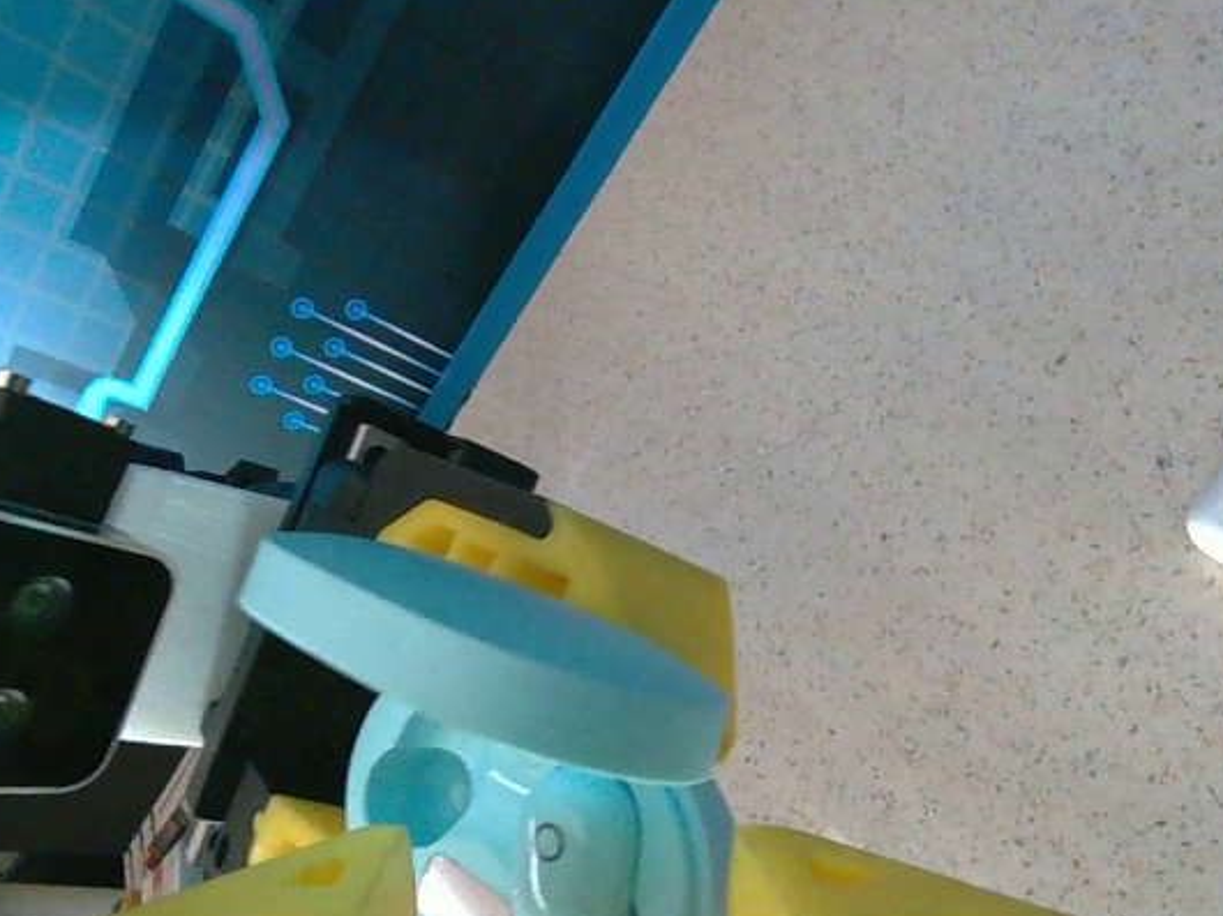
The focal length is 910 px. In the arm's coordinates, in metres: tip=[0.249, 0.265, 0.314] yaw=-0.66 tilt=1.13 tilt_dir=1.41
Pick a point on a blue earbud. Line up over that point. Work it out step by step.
Blue earbud: pixel (582, 827)
Where the gripper would land: (621, 876)
Gap right in the image ~ -0.004 m
Gap up in the image ~ 0.006 m
Image right, in the arm's axes = (cos(yaw), sin(yaw)) = (cos(-0.66), sin(-0.66)) = (0.790, -0.613)
Image up, in the arm's axes = (-sin(yaw), cos(yaw)) = (0.613, 0.790)
Move = gap right * image right + gap up * image up = -0.004 * (0.790, -0.613) + 0.006 * (0.613, 0.790) = (0.001, 0.007) m
Goal = tip + move = (0.249, 0.265) + (0.001, 0.007) = (0.250, 0.272) m
Length of the move = sqrt(0.001**2 + 0.007**2) = 0.007 m
Lined up already (within 0.02 m)? 0.007 < 0.02, so yes
